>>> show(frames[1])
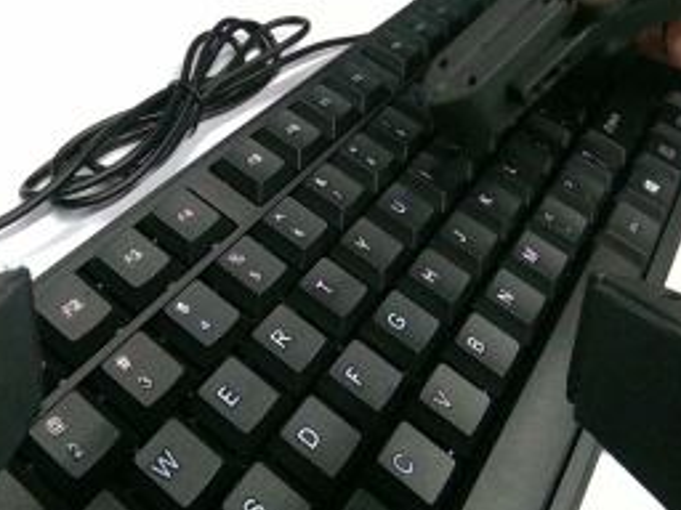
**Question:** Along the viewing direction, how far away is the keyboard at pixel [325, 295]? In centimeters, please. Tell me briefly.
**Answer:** Around 14.5 cm.

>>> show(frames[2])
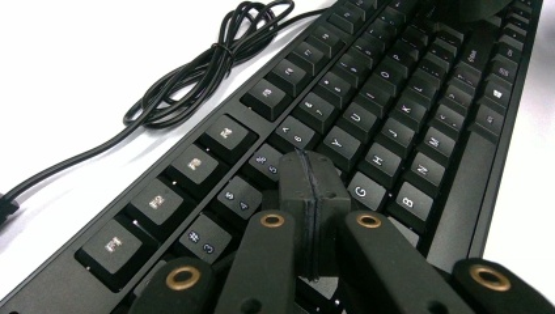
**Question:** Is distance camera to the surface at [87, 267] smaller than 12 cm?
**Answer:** yep

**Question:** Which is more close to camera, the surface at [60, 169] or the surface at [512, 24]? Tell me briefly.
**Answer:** The surface at [60, 169], I think.

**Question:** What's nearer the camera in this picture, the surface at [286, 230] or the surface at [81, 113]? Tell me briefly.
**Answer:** Closer: the surface at [286, 230]

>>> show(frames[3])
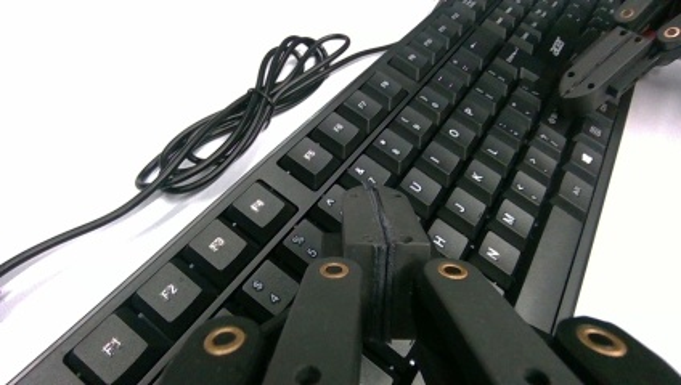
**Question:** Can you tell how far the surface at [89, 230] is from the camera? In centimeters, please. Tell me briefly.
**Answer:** 11.9 cm or so.

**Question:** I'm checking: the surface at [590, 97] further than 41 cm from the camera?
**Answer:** nope

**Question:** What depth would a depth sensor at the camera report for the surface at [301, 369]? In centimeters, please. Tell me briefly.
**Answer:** Looks like 4.6 cm.

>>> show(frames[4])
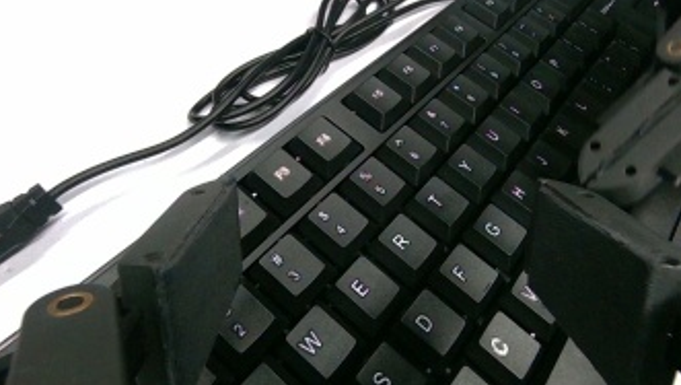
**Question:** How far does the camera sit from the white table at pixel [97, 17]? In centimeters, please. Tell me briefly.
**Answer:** The white table at pixel [97, 17] sits about 19.0 cm away.

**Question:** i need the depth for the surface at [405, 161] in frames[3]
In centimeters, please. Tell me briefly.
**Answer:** Roughly 14.6 cm.

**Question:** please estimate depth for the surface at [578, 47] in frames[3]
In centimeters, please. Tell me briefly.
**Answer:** Roughly 22.7 cm.

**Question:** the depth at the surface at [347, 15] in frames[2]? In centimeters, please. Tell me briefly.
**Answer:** Maybe 17.5 cm.

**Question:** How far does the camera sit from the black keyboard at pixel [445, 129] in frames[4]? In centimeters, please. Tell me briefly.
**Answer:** Roughly 15.6 cm from the viewpoint.

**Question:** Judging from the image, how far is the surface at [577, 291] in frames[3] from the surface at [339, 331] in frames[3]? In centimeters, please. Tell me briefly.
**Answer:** My estimate is 12.5 cm.

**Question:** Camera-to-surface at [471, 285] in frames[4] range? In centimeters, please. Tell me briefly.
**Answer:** It's 12.7 cm away.

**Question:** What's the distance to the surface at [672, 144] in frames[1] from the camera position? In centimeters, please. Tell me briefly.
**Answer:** Maybe 23.0 cm.

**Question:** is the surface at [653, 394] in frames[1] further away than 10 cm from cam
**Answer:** nope

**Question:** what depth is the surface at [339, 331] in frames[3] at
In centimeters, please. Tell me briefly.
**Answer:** 5.3 cm.

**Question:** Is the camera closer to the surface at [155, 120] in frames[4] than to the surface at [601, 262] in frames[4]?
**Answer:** nope

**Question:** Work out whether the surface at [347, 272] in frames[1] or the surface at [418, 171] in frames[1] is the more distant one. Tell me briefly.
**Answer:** The surface at [418, 171] in frames[1], I'd say.

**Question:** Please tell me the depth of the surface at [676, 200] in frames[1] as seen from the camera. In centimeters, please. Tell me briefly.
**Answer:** 21.6 cm.

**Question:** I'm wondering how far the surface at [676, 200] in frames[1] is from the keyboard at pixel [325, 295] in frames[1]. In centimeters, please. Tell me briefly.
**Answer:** Close to 14.0 cm.

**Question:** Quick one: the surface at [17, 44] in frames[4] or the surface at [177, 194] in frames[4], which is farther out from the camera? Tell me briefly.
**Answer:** The surface at [17, 44] in frames[4], I'd say.

